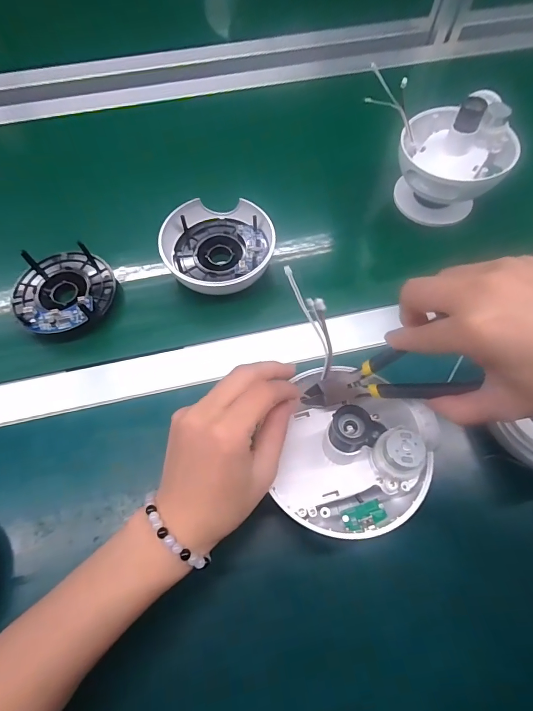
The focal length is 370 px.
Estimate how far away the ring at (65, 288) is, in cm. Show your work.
Edge pixels: (13, 288), (118, 288)
Actual size: about 10.9 cm
Size in pixels = 118 - 13 = 105 px
Distance = focal length * actual size / size in pixels = 370 * 10.9 / 105 = 38.4 cm
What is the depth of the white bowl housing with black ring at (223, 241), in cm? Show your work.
Edge pixels: (157, 246), (275, 246)
Actual size: about 12.9 cm
Size in pixels = 275 - 157 = 118 px
Distance = focal length * actual size / size in pixels = 370 * 12.9 / 118 = 40.4 cm
